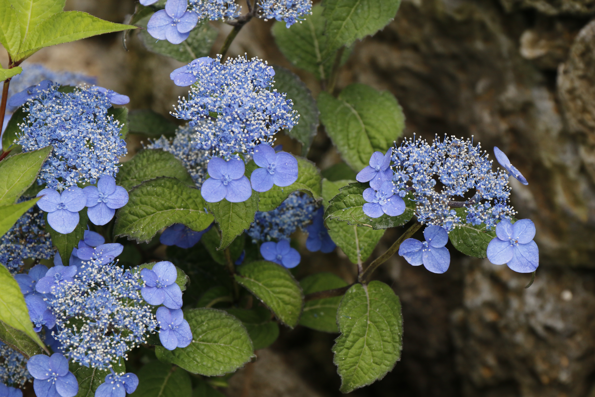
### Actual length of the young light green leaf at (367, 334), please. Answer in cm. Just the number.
5.4

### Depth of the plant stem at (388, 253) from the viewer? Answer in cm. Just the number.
34.3

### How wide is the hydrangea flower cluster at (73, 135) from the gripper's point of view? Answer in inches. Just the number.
2.1

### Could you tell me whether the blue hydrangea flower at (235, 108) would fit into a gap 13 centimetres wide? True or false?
True

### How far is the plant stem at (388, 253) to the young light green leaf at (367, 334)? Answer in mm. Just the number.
43

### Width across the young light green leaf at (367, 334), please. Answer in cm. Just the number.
3.2

